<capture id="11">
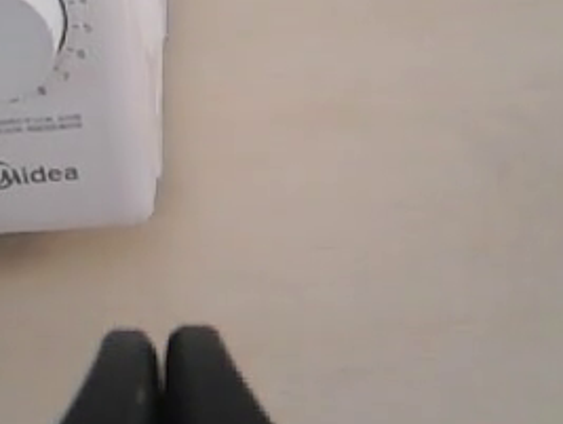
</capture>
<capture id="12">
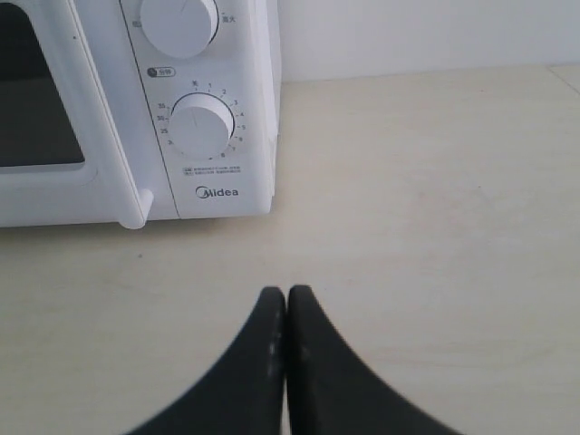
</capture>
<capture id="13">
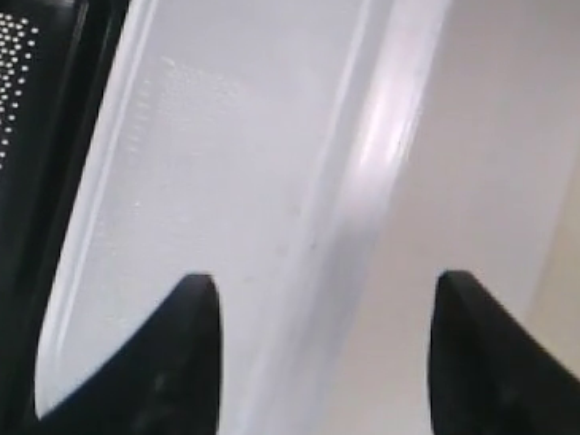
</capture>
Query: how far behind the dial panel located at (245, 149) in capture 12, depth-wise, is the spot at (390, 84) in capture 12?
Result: About 28.9 cm.
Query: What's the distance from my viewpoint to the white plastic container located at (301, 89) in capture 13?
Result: Its depth is about 16.3 cm.
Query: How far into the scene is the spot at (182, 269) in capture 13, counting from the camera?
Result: The camera is 19.9 cm from the spot at (182, 269) in capture 13.
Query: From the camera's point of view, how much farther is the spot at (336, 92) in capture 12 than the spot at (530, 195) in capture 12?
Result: It's 21.3 cm deeper.
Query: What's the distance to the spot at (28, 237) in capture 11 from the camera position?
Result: Maybe 41.8 cm.
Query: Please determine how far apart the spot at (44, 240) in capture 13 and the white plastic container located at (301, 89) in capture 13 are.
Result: Around 16.4 cm, point to point.
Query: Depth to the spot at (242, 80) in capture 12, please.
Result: Estimated at 31.2 cm.
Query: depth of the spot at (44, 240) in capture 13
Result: About 29.5 cm from the camera.
